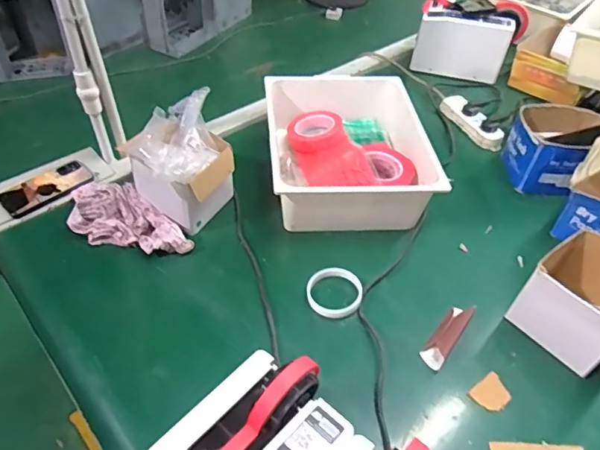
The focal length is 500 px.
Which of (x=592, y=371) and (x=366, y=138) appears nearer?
(x=592, y=371)

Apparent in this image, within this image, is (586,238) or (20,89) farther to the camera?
(20,89)

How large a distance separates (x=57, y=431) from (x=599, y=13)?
5.681 ft

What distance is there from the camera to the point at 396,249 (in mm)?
852

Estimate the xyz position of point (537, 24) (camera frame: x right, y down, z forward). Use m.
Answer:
(0.610, -0.517, 1.324)

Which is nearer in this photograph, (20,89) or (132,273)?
(132,273)

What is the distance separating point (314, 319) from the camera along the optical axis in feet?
2.456

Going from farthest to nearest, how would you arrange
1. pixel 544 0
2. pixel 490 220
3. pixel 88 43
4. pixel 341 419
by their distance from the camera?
pixel 544 0 > pixel 490 220 > pixel 88 43 > pixel 341 419

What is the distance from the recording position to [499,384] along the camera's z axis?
0.691 metres

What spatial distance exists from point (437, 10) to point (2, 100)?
2114 millimetres

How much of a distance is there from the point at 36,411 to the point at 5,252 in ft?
2.548

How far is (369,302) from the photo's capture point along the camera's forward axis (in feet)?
2.530

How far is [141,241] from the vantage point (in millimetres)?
812

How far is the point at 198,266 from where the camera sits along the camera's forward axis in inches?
32.00

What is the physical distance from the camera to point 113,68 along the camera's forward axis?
2.479 meters

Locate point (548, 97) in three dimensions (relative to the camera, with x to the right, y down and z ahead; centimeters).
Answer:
(59.9, -31.0, 124.6)

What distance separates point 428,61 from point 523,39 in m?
0.218

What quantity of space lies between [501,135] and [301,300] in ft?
1.981

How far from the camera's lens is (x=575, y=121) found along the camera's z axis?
3.232 feet

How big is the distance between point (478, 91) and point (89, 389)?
104.0 cm

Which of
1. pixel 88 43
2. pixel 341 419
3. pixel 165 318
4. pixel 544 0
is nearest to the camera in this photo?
pixel 341 419

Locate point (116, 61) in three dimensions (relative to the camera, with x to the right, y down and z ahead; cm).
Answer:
(-97.1, -86.7, 258.0)

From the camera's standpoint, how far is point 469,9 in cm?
122.4
